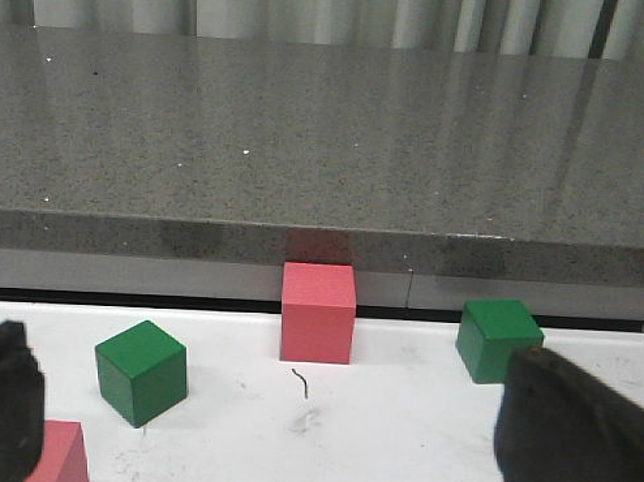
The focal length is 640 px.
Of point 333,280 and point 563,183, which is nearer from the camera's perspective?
point 333,280

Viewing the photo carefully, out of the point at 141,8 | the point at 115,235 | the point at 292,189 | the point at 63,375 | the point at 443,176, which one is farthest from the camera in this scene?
the point at 141,8

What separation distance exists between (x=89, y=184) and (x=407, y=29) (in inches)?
27.18

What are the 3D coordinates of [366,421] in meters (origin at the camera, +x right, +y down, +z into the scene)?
(0.034, 0.136, 0.488)

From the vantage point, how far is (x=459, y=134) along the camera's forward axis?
29.81 inches

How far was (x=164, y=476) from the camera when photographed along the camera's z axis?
0.430 meters

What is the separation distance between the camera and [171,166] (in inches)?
24.74

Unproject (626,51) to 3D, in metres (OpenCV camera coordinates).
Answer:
(0.513, -0.321, 1.117)

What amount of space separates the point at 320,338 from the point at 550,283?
217 mm

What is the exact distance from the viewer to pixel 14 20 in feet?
3.551

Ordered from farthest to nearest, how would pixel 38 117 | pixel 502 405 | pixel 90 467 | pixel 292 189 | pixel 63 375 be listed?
pixel 38 117
pixel 292 189
pixel 63 375
pixel 90 467
pixel 502 405

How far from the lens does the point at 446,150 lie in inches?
27.99

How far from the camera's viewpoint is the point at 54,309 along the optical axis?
571mm

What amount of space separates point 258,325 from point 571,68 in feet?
2.425

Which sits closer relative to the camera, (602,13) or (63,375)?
(63,375)

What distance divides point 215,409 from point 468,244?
0.822ft

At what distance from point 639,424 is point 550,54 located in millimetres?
1157

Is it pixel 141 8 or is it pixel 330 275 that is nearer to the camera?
pixel 330 275

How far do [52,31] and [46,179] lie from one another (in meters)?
0.572

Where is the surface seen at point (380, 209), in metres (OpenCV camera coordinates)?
(0.052, -0.029, 0.582)

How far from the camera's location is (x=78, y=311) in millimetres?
570

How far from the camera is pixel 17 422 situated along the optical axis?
9.0 cm

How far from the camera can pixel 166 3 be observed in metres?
1.070
